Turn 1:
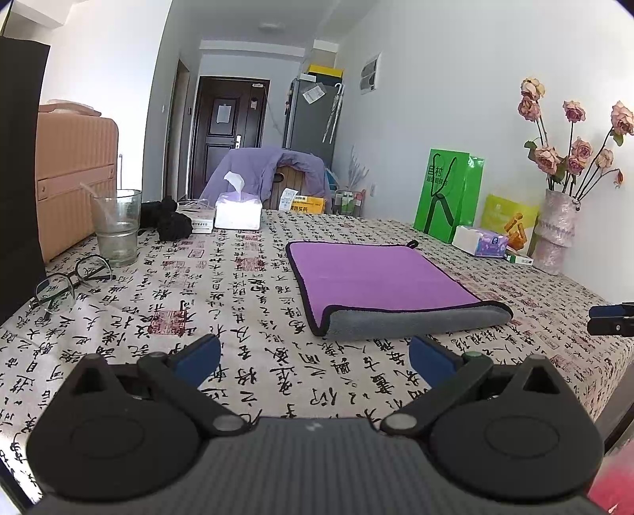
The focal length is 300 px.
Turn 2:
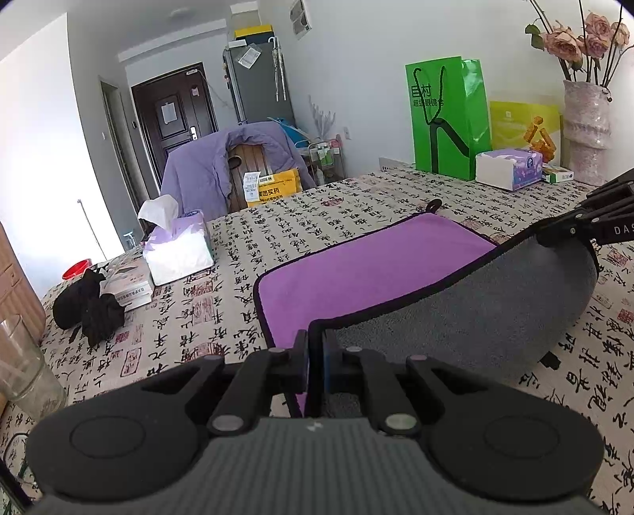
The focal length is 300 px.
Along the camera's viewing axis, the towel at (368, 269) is 335 mm out.
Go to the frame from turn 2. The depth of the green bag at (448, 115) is 533 mm.
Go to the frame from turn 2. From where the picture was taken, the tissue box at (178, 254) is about 401 mm away.
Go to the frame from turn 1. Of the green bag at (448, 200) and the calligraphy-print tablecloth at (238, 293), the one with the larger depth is the green bag.
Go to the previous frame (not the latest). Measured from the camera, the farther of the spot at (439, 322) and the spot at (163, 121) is the spot at (163, 121).
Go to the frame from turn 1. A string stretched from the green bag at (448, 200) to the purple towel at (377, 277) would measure 489 mm.
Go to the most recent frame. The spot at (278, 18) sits 2157 mm from the camera.
